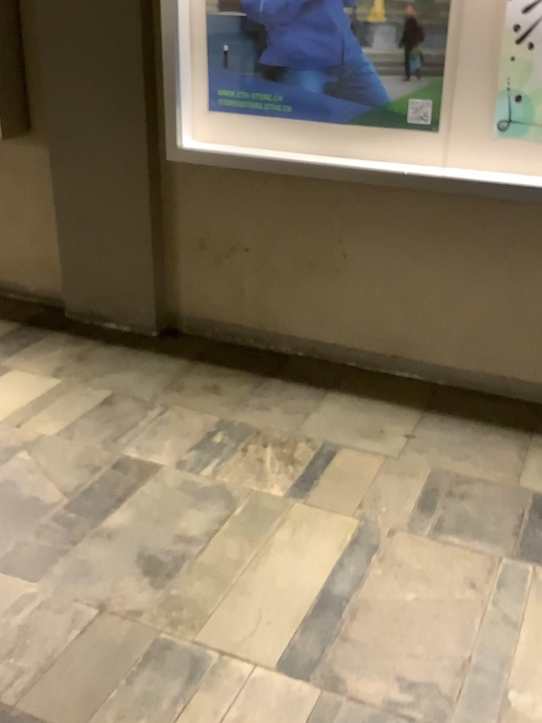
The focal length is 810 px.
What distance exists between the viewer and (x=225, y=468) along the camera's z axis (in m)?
2.43

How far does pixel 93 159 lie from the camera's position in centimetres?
311

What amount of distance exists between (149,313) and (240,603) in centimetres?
164

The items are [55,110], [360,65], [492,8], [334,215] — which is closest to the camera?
[492,8]

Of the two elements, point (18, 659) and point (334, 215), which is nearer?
point (18, 659)

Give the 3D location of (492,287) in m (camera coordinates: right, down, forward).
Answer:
(0.76, -0.25, 2.75)

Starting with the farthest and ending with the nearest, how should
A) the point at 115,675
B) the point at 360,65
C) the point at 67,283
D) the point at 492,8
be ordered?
the point at 67,283
the point at 360,65
the point at 492,8
the point at 115,675

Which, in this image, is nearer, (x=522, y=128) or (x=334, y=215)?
(x=522, y=128)

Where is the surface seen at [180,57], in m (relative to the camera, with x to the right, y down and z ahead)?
(-0.32, -1.07, 2.83)

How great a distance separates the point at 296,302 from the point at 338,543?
1202 millimetres

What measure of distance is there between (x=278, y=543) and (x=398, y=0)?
65.5 inches

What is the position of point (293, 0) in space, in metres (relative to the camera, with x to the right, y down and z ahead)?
(0.07, -1.17, 2.59)

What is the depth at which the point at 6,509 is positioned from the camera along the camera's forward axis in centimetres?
222

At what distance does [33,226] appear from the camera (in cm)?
349

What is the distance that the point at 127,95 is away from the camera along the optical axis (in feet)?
9.62

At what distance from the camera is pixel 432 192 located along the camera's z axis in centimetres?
270

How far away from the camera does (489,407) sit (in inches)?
109

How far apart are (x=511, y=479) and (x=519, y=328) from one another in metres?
0.62

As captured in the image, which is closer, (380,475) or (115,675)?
(115,675)

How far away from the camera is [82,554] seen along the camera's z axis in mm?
2049

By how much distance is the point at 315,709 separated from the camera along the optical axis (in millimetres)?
1627

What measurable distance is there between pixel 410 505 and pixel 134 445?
870 mm

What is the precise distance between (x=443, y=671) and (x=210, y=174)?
1.97 meters
